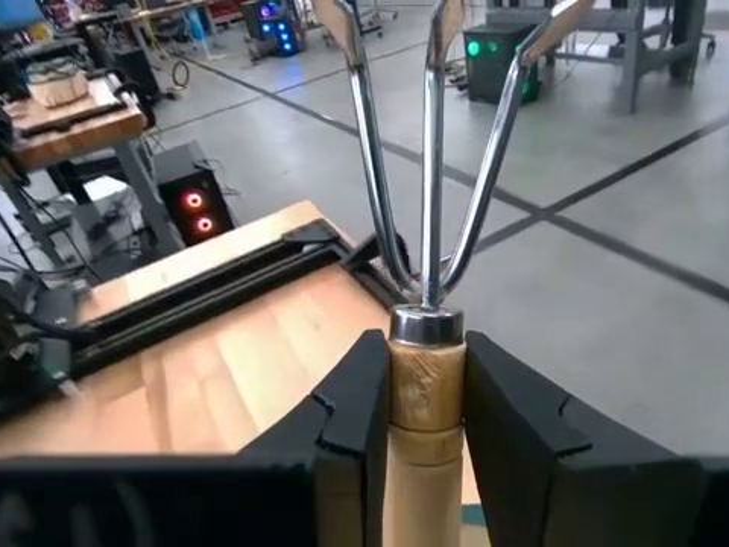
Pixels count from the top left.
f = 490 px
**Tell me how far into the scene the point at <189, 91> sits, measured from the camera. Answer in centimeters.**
About 553.3 cm.

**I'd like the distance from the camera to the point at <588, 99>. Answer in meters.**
About 3.143 m.

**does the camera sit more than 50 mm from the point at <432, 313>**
Yes.

